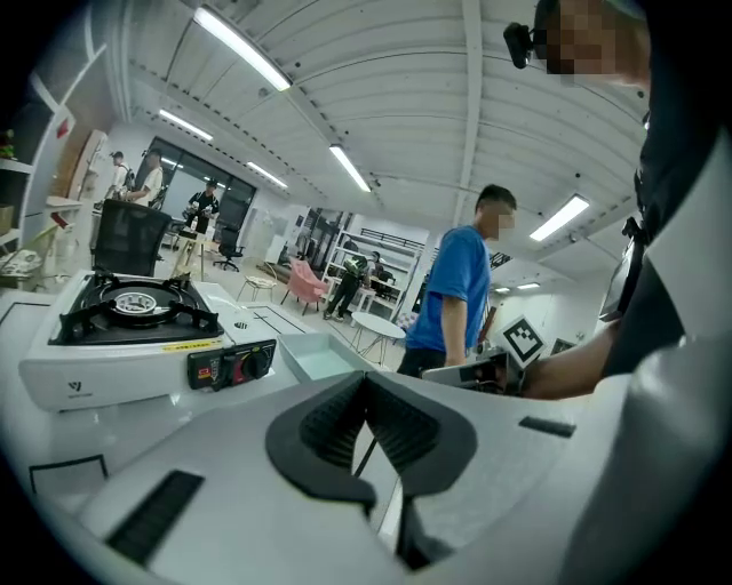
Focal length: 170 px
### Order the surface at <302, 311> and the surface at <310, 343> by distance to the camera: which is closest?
The surface at <310, 343>

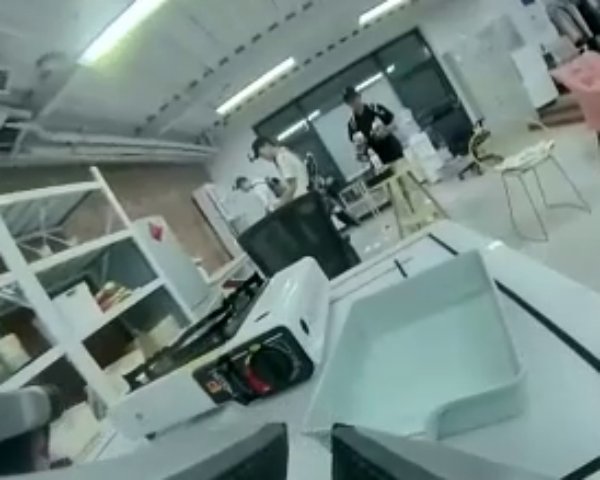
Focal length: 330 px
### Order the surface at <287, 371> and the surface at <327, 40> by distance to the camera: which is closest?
The surface at <287, 371>

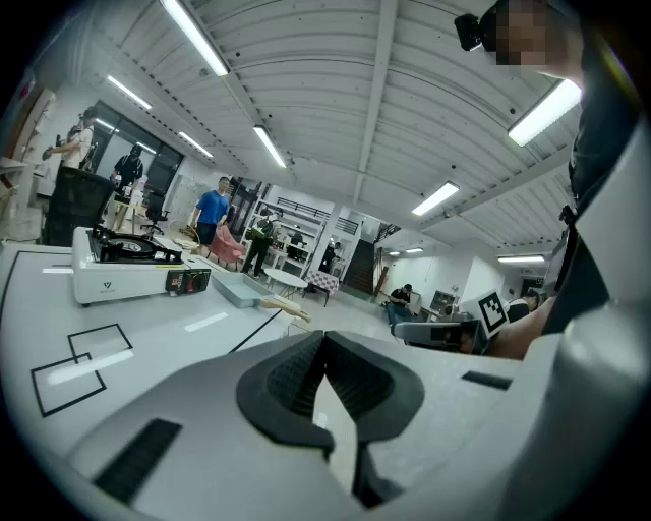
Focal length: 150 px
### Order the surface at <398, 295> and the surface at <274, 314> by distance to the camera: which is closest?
The surface at <274, 314>

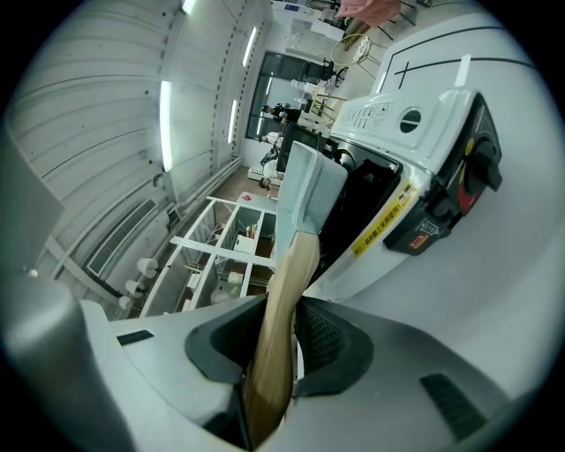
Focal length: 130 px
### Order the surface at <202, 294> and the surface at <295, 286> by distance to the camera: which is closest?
The surface at <295, 286>

